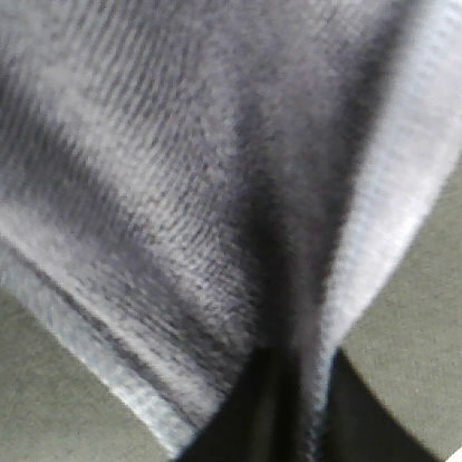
### Can you confirm the hemmed cloth at (x=217, y=167) lies to the right of the end effector?
[A] No [B] Yes
A

